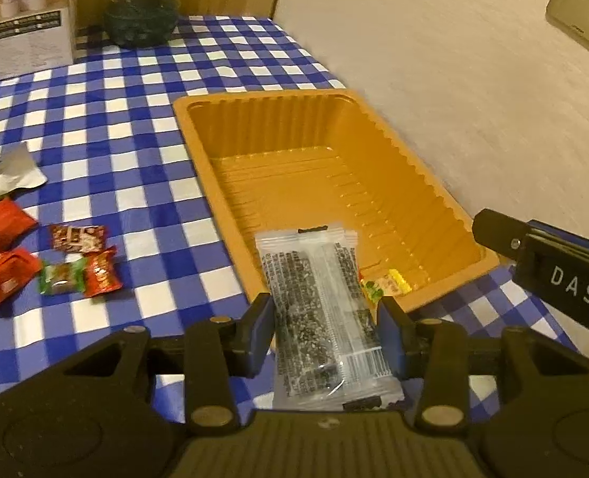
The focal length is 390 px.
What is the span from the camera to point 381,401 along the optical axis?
0.133 metres

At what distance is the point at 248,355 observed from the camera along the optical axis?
0.323ft

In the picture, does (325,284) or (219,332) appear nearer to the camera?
(219,332)

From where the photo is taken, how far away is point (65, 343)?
0.812 ft

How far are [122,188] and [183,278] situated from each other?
120 millimetres

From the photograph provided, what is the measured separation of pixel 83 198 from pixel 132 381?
1.041ft

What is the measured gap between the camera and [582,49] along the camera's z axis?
25.9 centimetres

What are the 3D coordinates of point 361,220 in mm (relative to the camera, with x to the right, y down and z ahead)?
(67, -18, 392)

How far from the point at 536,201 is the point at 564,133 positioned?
3.16 inches

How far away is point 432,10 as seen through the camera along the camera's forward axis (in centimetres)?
39.7

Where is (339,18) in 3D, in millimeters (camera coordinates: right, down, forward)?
(65, -347, 547)

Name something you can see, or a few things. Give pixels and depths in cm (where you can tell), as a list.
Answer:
- counter [127,107]: 43.4 cm
- glass jar [143,1]
- orange tray [338,107]: 43.2 cm

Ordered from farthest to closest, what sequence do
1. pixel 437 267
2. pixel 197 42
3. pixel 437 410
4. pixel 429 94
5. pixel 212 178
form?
pixel 197 42 > pixel 429 94 > pixel 437 267 > pixel 212 178 > pixel 437 410

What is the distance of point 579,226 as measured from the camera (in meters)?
0.315

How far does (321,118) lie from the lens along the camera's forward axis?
0.432 metres

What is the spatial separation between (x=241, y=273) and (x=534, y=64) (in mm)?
339

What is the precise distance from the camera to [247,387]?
26.2 centimetres
